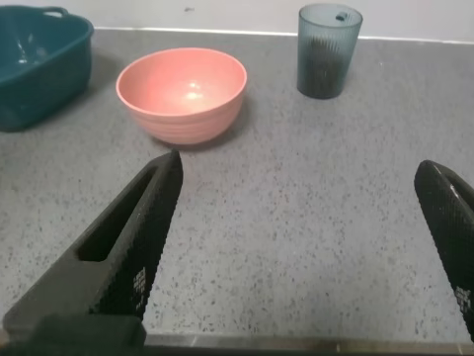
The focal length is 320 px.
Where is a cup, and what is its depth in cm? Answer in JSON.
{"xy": [327, 55], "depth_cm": 42.2}
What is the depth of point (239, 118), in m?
0.438
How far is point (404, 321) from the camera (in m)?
0.258
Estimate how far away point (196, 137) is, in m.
0.360
